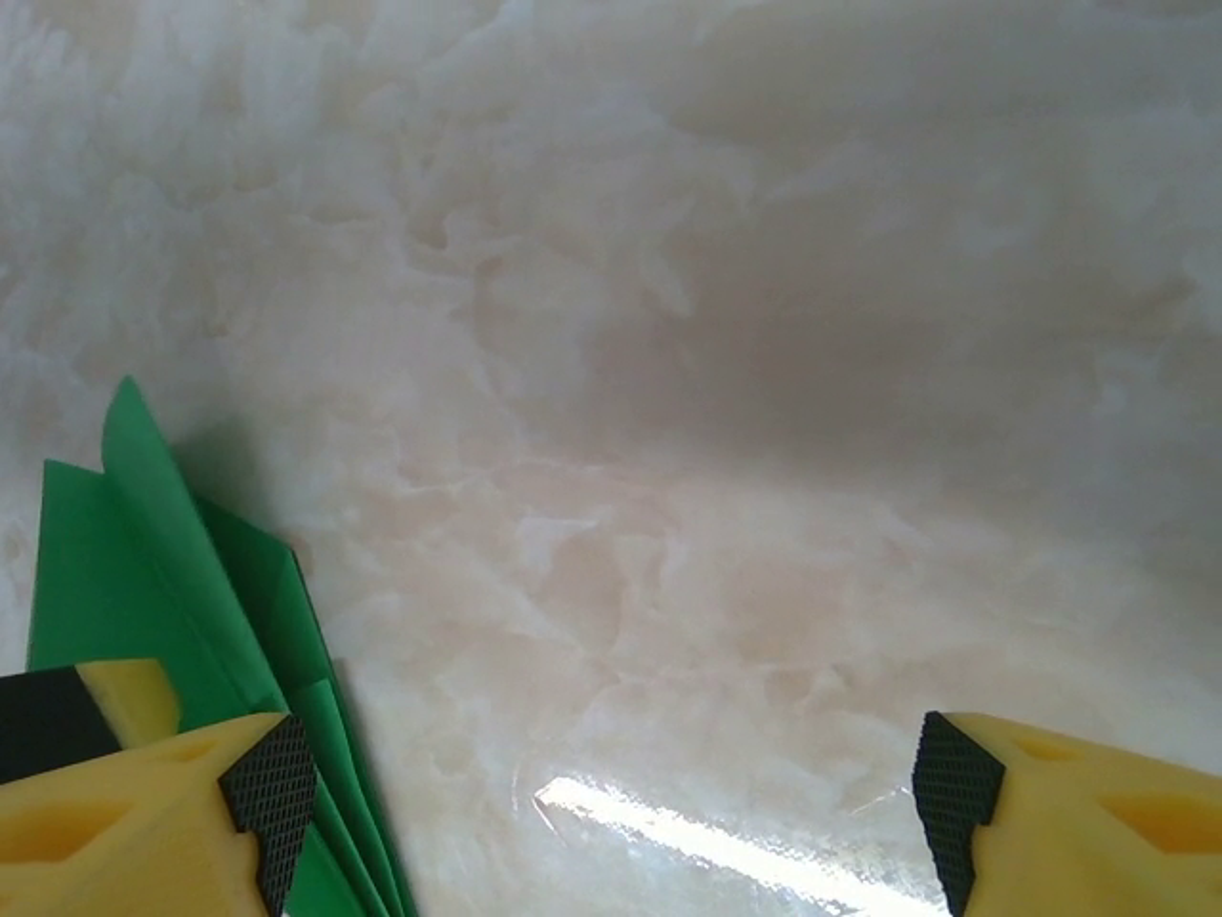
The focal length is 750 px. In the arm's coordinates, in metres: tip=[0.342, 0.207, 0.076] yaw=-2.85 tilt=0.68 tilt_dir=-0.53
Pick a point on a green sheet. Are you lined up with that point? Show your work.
Green sheet: pixel (149, 572)
Going straight down, the gripper lands at: (772, 650)
Gap right in the image ≈ -0.192 m
Gap up in the image ≈ 0.007 m
Image right, in the arm's axes = (cos(yaw), sin(yaw)) = (cos(-2.85), sin(-2.85)) = (-0.958, -0.287)
Image up, in the arm's axes = (-sin(yaw), cos(yaw)) = (0.287, -0.958)
Move = gap right × image right + gap up × image up = -0.192 × (-0.958, -0.287) + 0.007 × (0.287, -0.958) = (0.186, 0.048) m
New position = tip + move = (0.342, 0.207) + (0.186, 0.048) = (0.528, 0.255) m
Length of the move = √(0.186² + 0.048²) = 0.192 m
Lined up (within 0.02 m)? 0.192 ≥ 0.02, so no
